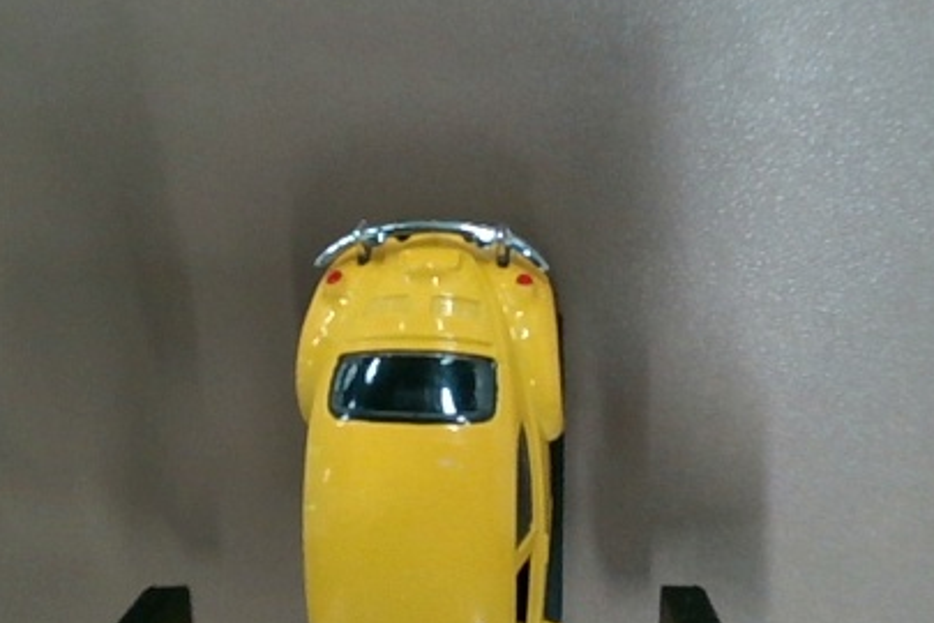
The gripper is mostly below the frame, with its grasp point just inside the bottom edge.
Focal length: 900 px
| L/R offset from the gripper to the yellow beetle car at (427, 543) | right 0.2 cm |
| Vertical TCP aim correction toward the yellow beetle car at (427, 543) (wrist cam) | up |
